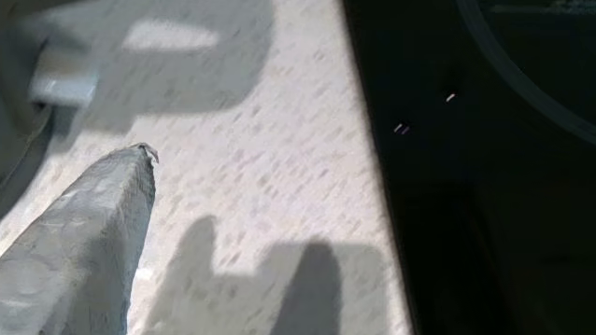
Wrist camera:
Query: distance from camera to the spot at pixel (362, 240)? (Unit: inches) Tell me briefly.
Result: Depth: 9.3 inches.
Query: Tell me the distance between the camera and the spot at pixel (304, 46). (Unit: inches) Tell me briefly.
Result: 10.9 inches from the camera.
Query: I need the actual distance from the spot at pixel (205, 239) to the spot at pixel (535, 141), not the on-screen one. (Unit: inches) Tell me briefly.
Result: Close to 6.1 inches.
Query: Order the spot at pixel (449, 290) and the spot at pixel (535, 141) by distance to the camera: which is closest? Answer in a sentence.
Result: Pretty sure it's the spot at pixel (449, 290).
Query: Range to the spot at pixel (448, 100)? (Unit: inches) Tell me briefly.
Result: Somewhere near 10.7 inches.
Query: distance the spot at pixel (304, 46) and the spot at pixel (148, 113)
(Unit: inches) Tell me briefly.
Result: Best guess: 3.0 inches.
Query: What's the distance to the spot at pixel (148, 113) from the camera position? (Unit: inches) Tell me briefly.
Result: Depth: 9.7 inches.
